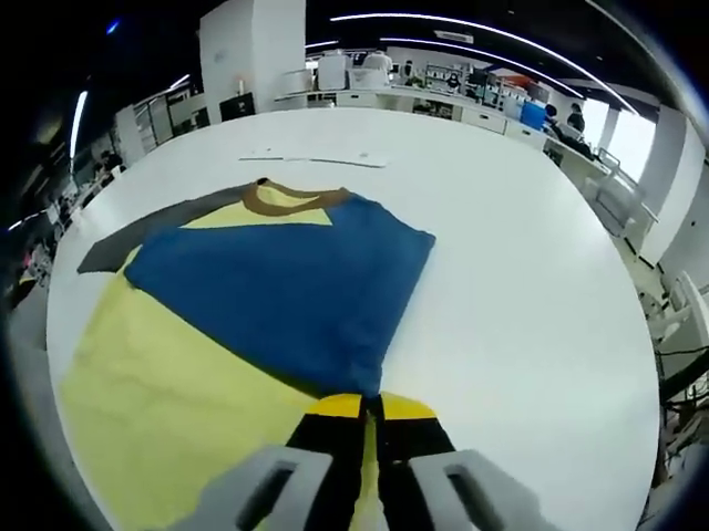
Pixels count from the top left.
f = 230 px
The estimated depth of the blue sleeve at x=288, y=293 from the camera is 149 millimetres.
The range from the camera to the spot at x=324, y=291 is 150 millimetres.
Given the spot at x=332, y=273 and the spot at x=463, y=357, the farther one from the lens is the spot at x=332, y=273.
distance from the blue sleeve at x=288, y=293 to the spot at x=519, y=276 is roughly 192 millimetres
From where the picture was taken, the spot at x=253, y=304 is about 143 millimetres away.
